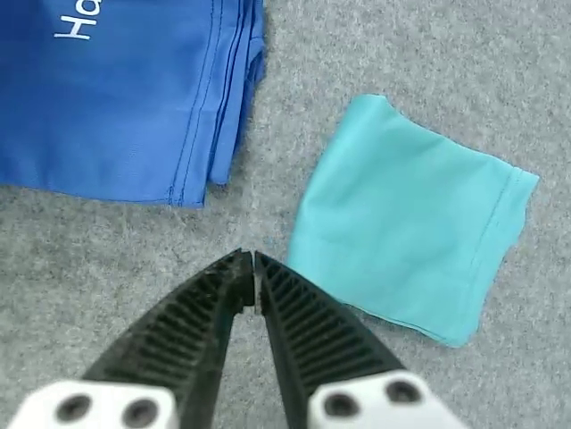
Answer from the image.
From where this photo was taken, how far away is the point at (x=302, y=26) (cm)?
Approximately 29.2 cm.
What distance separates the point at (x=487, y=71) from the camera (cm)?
Approximately 35.0 cm.
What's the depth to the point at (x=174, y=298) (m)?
Approximately 0.108 m.
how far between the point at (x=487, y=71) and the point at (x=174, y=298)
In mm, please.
Approximately 348 mm.
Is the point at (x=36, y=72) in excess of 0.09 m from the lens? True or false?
True.
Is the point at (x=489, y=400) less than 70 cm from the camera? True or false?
True.
